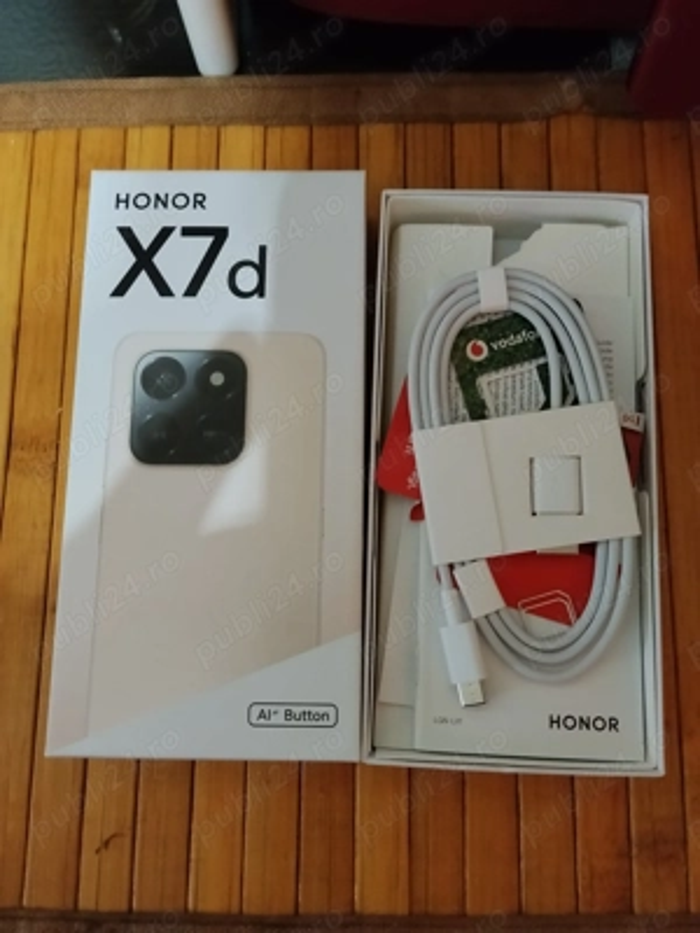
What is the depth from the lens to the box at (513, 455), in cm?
25.6
